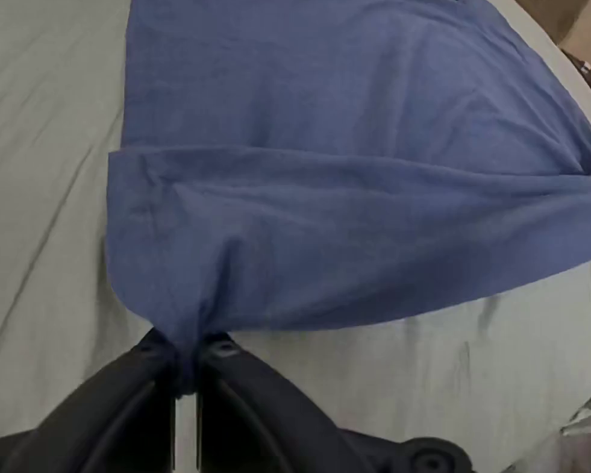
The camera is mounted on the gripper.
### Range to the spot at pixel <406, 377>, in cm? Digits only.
18.6

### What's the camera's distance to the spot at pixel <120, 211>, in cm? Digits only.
16.4

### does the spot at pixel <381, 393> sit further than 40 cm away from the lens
No

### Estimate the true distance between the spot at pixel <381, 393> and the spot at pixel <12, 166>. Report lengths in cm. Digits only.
25.1

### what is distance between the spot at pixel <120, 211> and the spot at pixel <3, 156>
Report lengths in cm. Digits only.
9.1

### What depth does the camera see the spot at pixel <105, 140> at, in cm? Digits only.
17.8

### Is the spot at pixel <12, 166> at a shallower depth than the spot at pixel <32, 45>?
Yes

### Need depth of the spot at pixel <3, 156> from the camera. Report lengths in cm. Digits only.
15.1

